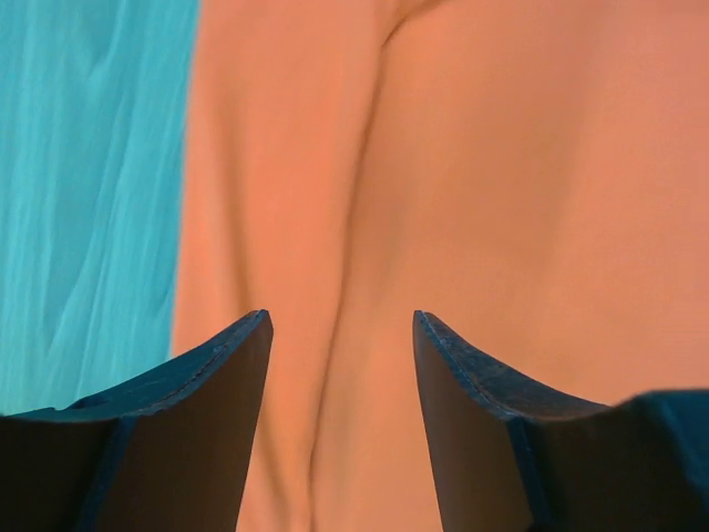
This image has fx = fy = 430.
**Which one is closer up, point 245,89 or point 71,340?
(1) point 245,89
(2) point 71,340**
1

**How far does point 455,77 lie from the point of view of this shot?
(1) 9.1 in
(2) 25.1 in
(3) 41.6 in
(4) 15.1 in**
1

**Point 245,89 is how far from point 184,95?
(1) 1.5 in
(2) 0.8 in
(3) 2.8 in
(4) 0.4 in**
1

